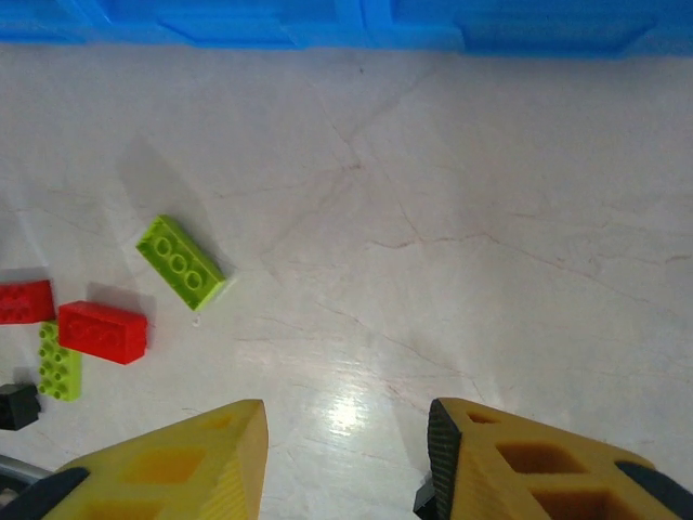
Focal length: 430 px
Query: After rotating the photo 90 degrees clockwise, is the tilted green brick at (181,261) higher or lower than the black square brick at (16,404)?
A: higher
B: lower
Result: B
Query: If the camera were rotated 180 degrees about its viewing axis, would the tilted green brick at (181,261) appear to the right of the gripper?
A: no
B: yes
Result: B
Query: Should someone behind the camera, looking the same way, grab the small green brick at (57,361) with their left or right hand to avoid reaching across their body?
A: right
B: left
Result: B
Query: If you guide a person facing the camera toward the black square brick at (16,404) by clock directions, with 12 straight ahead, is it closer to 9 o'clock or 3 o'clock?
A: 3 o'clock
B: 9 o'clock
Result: A
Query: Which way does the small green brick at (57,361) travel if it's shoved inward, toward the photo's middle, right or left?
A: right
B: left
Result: A
